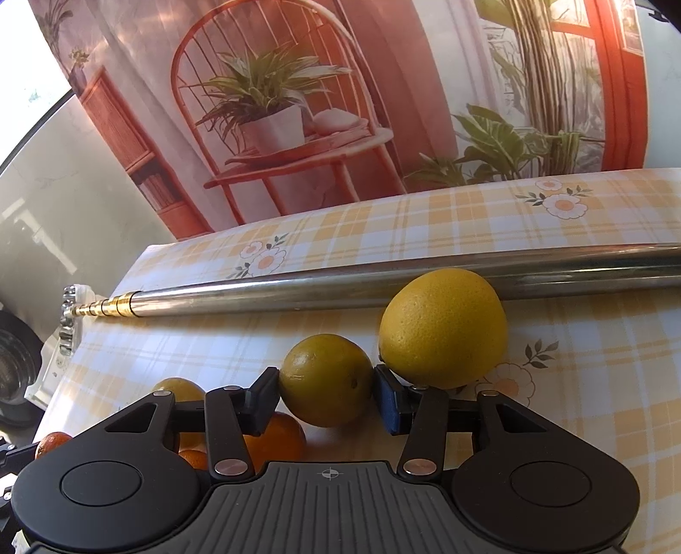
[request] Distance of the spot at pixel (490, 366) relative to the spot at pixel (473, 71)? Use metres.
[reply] Approximately 0.480 m
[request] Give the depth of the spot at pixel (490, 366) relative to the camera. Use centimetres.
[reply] Approximately 13.1 cm
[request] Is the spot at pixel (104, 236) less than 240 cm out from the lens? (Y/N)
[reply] Y
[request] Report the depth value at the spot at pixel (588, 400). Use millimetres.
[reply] Approximately 113 mm
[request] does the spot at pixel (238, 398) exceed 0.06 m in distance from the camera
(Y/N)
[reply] Y
